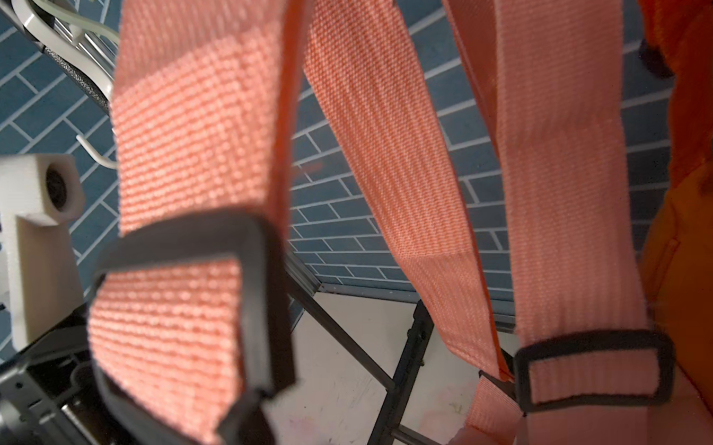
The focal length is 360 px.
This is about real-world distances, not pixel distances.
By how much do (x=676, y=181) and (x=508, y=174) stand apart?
0.144 m

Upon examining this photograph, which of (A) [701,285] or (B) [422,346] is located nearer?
(A) [701,285]

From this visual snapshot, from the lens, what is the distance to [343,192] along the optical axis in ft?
1.862

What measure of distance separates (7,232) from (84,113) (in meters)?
0.579

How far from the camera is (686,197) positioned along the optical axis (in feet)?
0.721

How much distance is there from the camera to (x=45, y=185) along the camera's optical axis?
141mm

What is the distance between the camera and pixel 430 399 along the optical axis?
0.504 meters

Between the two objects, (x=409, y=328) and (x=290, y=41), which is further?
(x=409, y=328)

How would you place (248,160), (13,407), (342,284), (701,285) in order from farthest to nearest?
(342,284) → (701,285) → (13,407) → (248,160)

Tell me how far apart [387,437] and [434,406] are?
0.253 ft

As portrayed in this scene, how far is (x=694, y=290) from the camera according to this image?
0.238m

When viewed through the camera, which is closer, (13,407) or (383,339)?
(13,407)

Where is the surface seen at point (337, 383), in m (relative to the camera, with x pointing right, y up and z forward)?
(-0.034, -0.267, 0.610)

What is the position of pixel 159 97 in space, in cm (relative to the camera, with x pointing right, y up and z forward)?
(-3.5, 2.0, 6.1)

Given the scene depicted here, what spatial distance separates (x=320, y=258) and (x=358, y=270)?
91 mm

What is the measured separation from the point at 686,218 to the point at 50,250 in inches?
13.13

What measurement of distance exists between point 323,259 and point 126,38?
716 mm

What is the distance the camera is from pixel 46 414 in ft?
0.435

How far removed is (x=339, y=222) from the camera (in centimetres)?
63.7

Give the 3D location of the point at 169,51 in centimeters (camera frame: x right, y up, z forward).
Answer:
(-3.2, 2.7, 6.0)

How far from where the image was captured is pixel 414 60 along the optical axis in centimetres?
13.2

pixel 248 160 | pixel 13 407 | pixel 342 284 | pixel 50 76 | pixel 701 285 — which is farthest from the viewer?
pixel 342 284

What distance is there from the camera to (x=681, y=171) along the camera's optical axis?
21.3cm
